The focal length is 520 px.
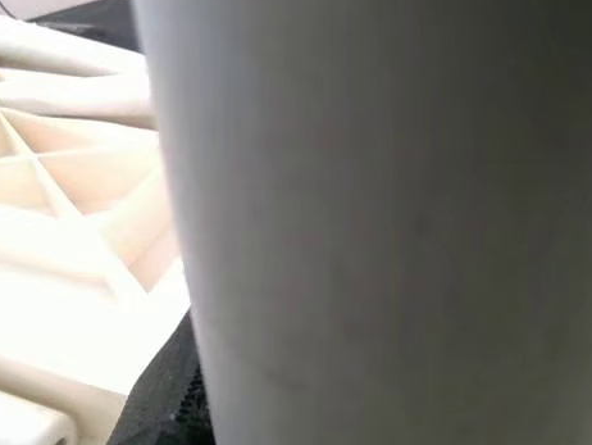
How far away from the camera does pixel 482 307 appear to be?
0.049 meters

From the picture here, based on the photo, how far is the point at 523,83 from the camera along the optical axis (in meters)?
0.040

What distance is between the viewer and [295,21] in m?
0.043

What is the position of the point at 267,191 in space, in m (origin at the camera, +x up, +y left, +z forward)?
(0.003, 0.003, 0.050)

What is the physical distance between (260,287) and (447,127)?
0.026 meters

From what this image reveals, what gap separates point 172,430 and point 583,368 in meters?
0.047

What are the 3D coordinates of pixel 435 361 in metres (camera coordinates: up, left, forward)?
(-0.014, -0.014, 0.053)

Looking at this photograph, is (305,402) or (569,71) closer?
(569,71)

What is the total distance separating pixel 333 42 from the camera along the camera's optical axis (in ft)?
0.140

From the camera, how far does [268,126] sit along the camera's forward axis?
4.8cm

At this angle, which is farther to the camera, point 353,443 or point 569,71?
point 353,443

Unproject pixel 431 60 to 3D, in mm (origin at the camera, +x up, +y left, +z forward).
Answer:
(13, -11, 41)

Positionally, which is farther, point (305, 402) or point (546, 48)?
point (305, 402)

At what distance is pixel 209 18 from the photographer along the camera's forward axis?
4.6cm

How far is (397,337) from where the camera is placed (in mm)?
52

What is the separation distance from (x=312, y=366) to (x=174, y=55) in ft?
0.115

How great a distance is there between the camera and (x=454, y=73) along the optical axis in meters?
0.041

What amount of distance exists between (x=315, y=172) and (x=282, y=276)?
1.2 centimetres

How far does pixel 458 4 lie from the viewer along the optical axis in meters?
0.040
